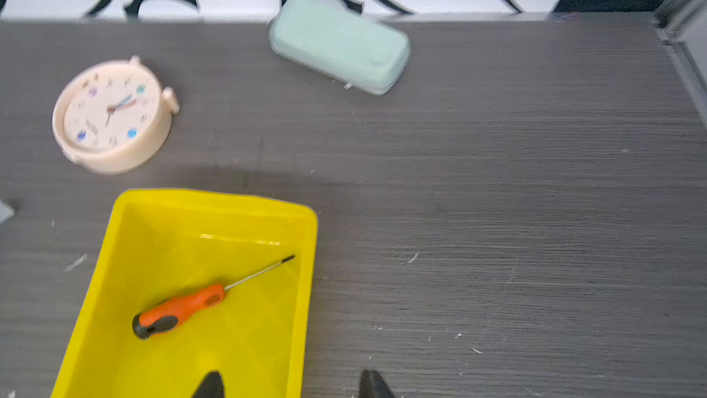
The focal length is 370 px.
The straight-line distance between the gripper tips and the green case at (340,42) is 15 in.
